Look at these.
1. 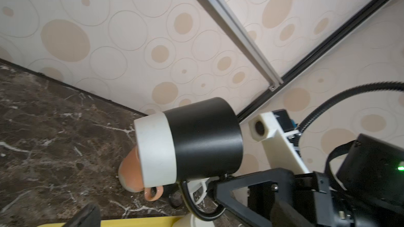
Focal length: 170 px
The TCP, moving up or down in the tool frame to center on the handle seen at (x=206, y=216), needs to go 7.9 centimeters down.
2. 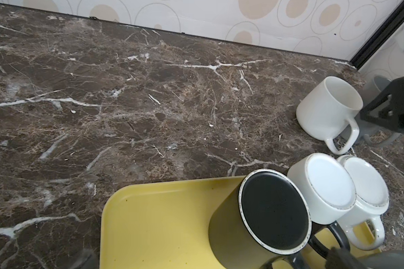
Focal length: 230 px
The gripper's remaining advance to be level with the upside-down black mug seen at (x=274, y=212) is 10.7 centimeters.
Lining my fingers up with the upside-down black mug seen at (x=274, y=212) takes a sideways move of 6.1 centimeters right.
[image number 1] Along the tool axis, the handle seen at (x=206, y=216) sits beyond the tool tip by 5.5 centimeters.
